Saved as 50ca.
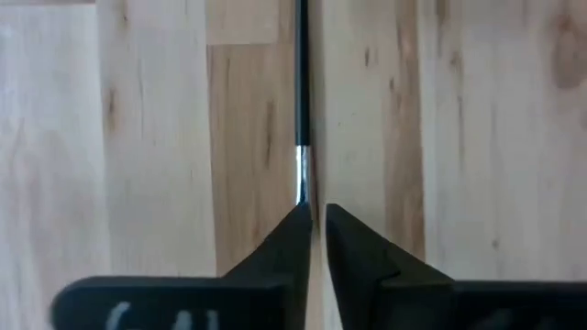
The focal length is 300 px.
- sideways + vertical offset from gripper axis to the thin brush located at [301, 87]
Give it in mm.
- 8 millimeters to the left; 45 millimeters up
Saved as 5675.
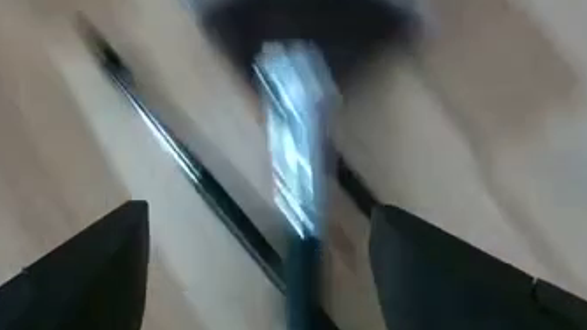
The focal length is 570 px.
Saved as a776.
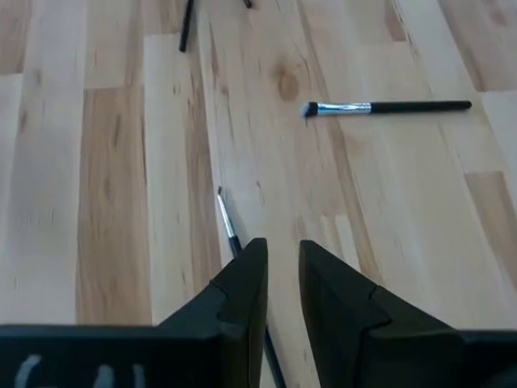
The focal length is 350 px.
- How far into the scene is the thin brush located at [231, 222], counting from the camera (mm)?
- ~224 millimeters
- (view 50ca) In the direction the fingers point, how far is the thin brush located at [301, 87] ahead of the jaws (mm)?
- ~30 millimeters
